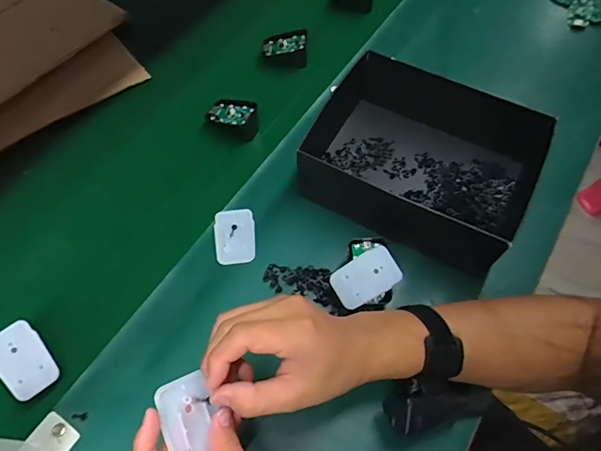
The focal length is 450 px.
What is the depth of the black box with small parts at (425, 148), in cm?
52.5
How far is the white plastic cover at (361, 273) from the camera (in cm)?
46.3
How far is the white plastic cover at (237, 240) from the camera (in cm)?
51.2
